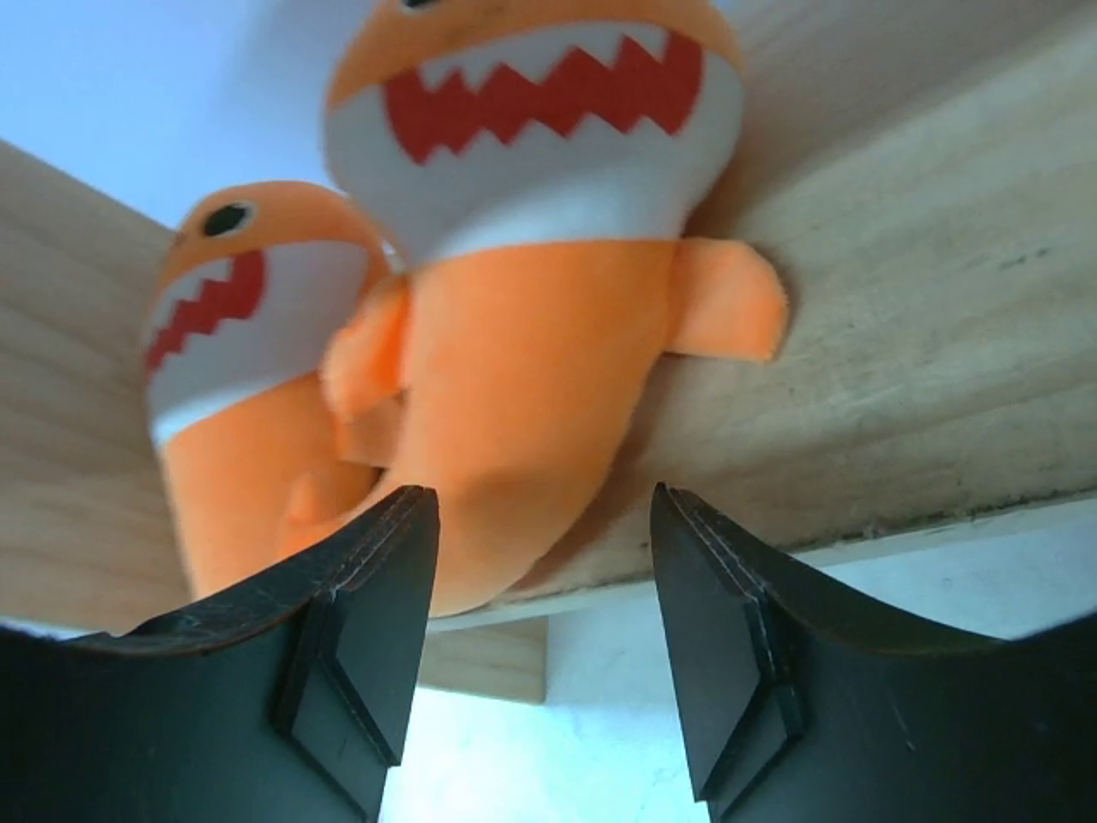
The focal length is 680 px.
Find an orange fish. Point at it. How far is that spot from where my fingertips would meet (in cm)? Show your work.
Where the fingertips would meet: pixel (531, 494), depth ≈ 14.9 cm
Orange fish: pixel (554, 136), depth ≈ 15.4 cm
Forward = object depth - fingertip depth = 15.4 - 14.9 = 0.5 cm
Right of the fingertips ≈ 0.5 cm
Down from the fingertips ≈ -8.1 cm
Straight-line distance = √(forward² + right² + down²) = √(0.5² + 0.5² + (-8.1)²) = 8.1 cm
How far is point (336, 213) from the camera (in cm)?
26.4
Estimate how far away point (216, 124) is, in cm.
41.5
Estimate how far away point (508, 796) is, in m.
0.437
